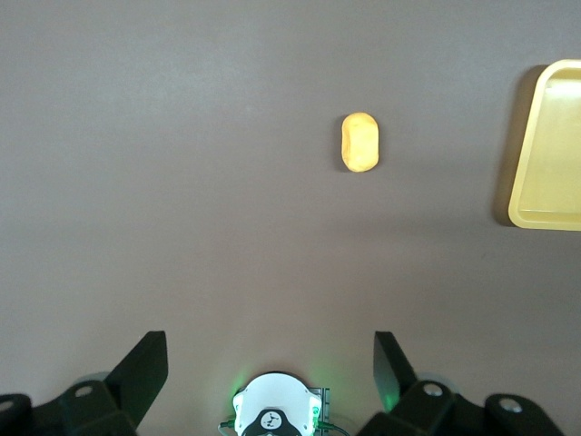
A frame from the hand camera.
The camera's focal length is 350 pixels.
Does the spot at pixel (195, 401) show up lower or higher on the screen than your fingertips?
Lower
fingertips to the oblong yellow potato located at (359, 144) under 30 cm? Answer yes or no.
No
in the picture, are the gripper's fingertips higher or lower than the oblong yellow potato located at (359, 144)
Lower
